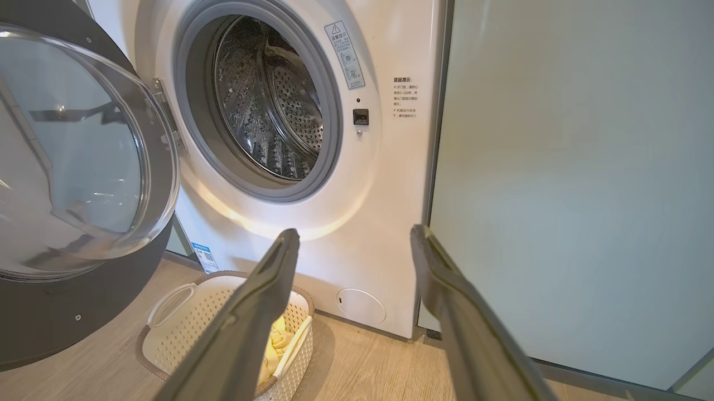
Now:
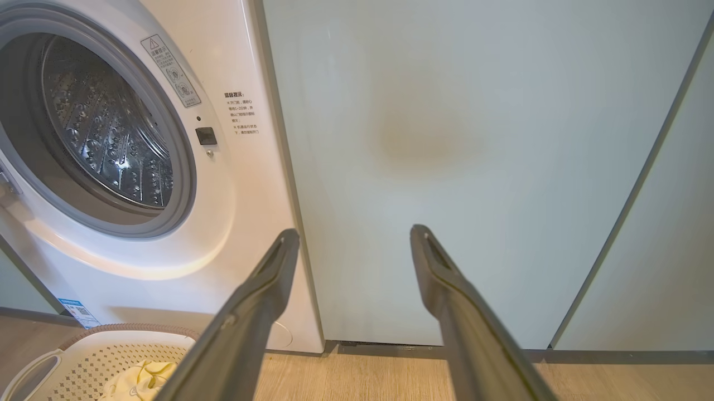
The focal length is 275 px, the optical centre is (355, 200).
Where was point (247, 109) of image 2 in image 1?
[411, 94]
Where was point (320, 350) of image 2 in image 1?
[409, 335]
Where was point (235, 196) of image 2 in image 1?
[374, 175]
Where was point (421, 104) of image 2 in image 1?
[597, 104]
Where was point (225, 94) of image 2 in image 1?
[394, 79]
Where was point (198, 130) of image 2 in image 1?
[355, 111]
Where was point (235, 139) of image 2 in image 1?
[391, 121]
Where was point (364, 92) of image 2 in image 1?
[536, 87]
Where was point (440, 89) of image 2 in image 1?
[623, 90]
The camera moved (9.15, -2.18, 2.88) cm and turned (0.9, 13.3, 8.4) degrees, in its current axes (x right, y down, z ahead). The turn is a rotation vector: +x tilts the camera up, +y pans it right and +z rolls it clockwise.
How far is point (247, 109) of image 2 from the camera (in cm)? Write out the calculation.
In image 1: (411, 94)
Lens distortion: small
Corrected for the turn = (411, 94) rotated by (-0.9, -13.3, -8.4) degrees = (331, 98)
Parallax in x = 331 - 247 = 84 px
Pixels from centre = 331 - 355 = -24 px
Depth = (focal length · move right - pixels from centre · move ahead) / parallax = (275 · 9.15 - (-24) · 2.88) / 84 = (2516.25 - (-69.12)) / 84 = 2585.37 / 84 = 30.8 cm
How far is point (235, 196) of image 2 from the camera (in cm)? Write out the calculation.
In image 1: (374, 175)
Lens distortion: small
Corrected for the turn = (374, 175) rotated by (-0.9, -13.3, -8.4) degrees = (306, 181)
Parallax in x = 306 - 235 = 71 px
Pixels from centre = 306 - 355 = -49 px
Depth = (focal length · move right - pixels from centre · move ahead) / parallax = (275 · 9.15 - (-49) · 2.88) / 71 = (2516.25 - (-141.12)) / 71 = 2657.37 / 71 = 37.4 cm
